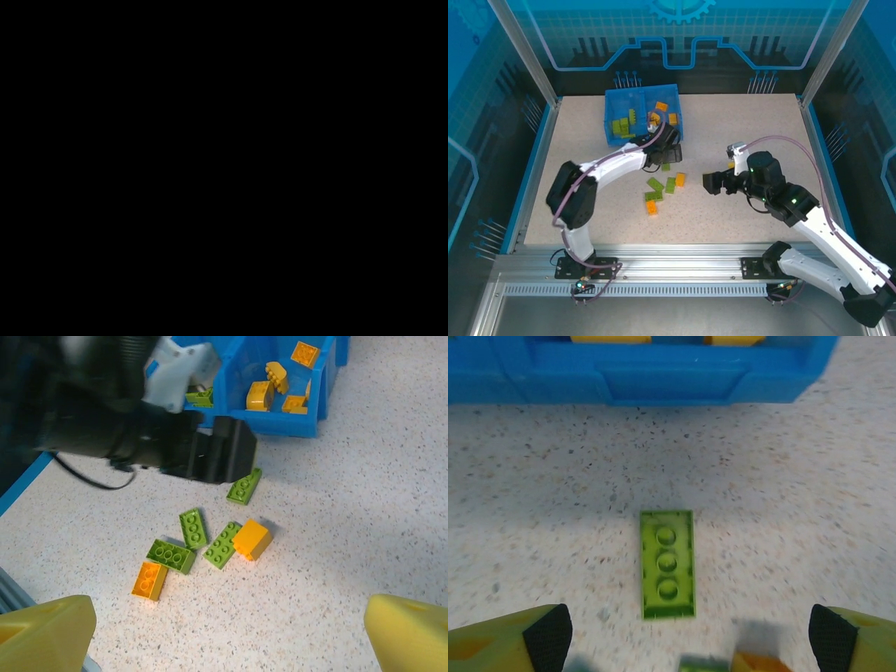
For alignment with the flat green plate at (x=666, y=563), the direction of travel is left.
